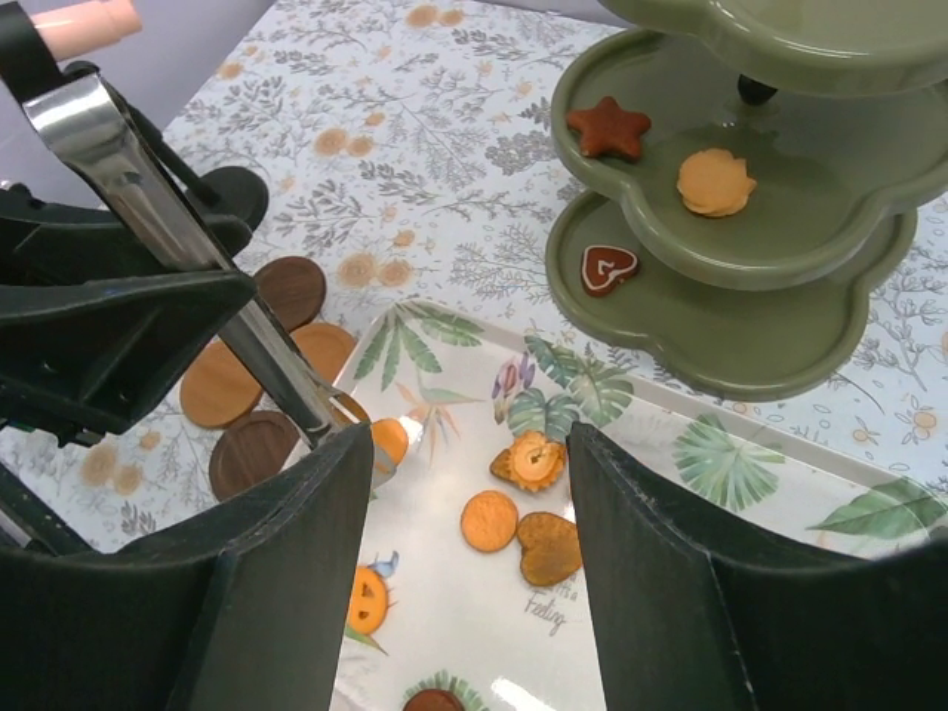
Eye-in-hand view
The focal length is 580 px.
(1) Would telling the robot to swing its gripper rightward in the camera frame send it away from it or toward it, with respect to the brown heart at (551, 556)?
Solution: Toward it.
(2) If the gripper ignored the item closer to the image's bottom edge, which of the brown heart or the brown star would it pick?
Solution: The brown star.
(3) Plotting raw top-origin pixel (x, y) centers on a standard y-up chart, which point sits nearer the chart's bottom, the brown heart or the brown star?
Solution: The brown star.
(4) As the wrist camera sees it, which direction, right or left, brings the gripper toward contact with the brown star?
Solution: Right.
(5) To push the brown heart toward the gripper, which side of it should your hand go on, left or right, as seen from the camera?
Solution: Right.
